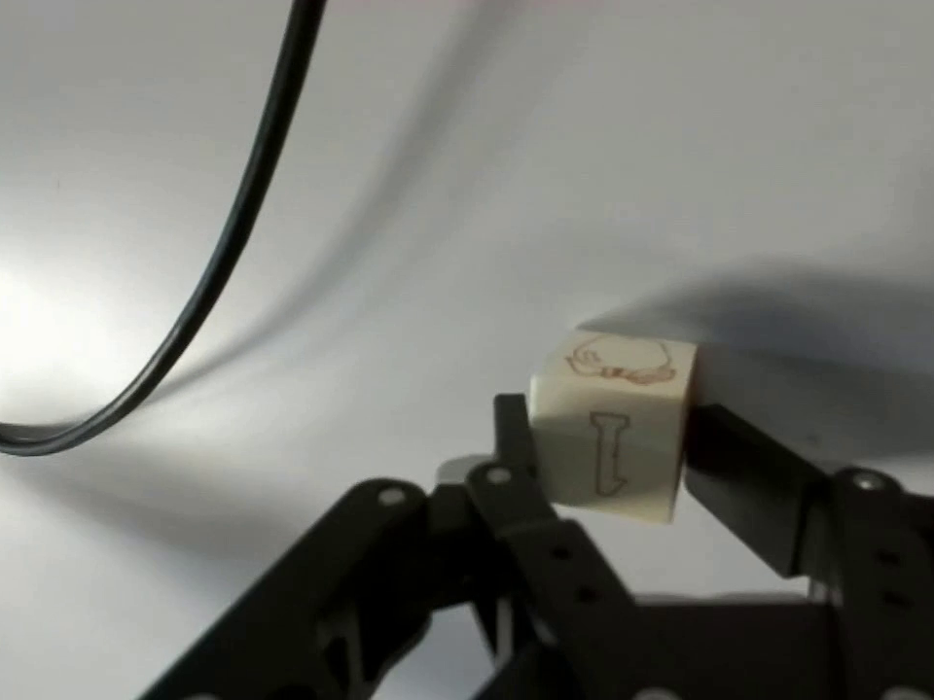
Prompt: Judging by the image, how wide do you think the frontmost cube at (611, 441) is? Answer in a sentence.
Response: It's about 3.1 centimetres across.

